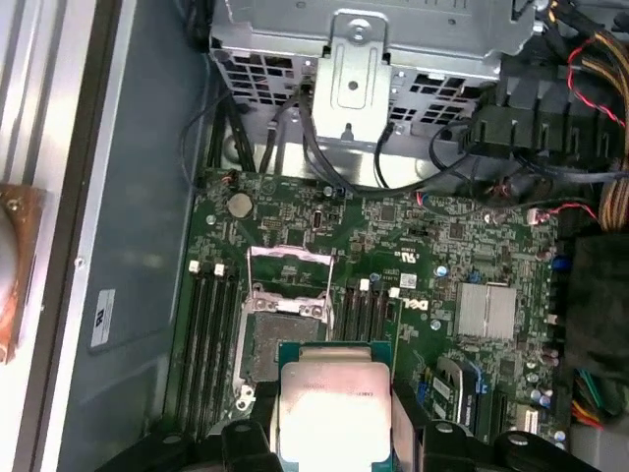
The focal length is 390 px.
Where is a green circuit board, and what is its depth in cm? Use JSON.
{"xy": [416, 255], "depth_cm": 32.2}
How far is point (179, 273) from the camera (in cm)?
31.7
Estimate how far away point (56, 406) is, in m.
0.17
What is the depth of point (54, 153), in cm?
35.3
